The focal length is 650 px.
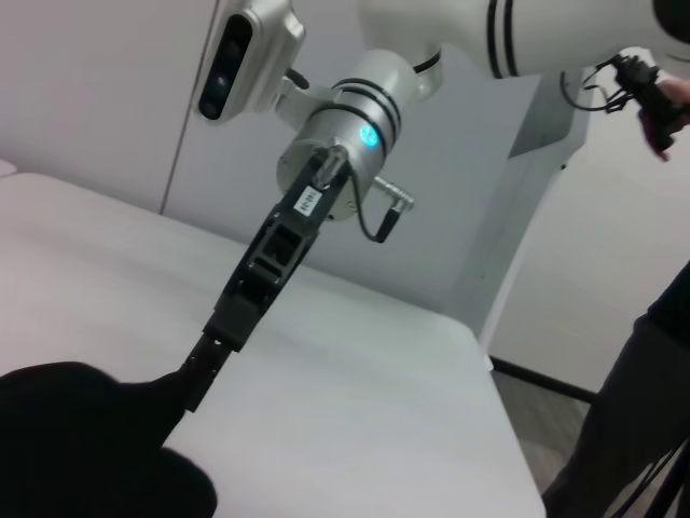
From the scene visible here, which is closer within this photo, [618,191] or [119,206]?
[119,206]

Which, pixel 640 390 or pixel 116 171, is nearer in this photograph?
pixel 116 171

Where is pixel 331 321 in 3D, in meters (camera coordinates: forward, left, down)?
(0.692, 0.006, 0.061)

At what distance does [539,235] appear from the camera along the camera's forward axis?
100.33 inches

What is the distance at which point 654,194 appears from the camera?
2.52 m

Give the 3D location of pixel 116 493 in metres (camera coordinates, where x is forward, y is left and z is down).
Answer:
(0.336, 0.112, 0.117)

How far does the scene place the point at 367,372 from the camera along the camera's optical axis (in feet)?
1.96

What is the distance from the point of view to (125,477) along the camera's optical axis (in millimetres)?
348

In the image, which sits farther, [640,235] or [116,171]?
[640,235]

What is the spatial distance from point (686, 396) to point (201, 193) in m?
0.77

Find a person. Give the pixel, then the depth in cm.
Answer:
(647, 410), 104.3 cm

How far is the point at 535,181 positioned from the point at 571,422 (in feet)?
3.58

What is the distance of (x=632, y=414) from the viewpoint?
107.3 cm

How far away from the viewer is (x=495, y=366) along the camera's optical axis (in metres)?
2.73

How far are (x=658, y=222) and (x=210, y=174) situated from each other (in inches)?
86.94

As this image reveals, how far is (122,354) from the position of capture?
18.95 inches

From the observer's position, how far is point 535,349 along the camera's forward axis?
270.2 cm

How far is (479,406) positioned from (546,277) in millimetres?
2095
